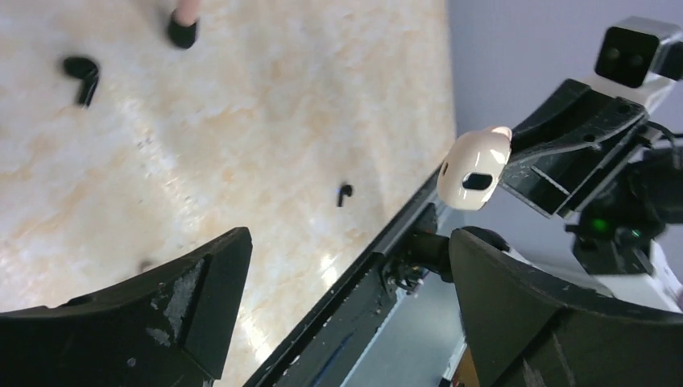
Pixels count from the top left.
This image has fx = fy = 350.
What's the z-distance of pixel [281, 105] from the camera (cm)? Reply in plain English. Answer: Pixel [281, 105] appears at a camera distance of 35.1 cm.
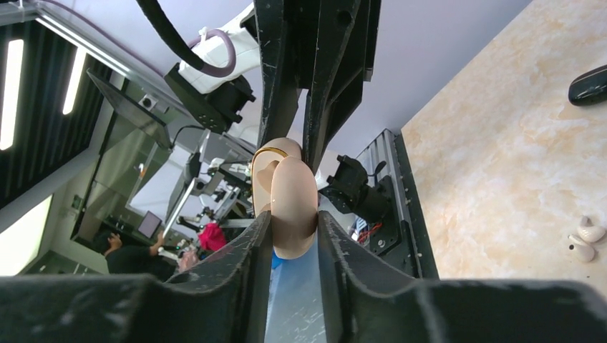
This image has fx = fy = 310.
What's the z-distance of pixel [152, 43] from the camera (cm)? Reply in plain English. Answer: Pixel [152, 43] appears at a camera distance of 80.5 cm.
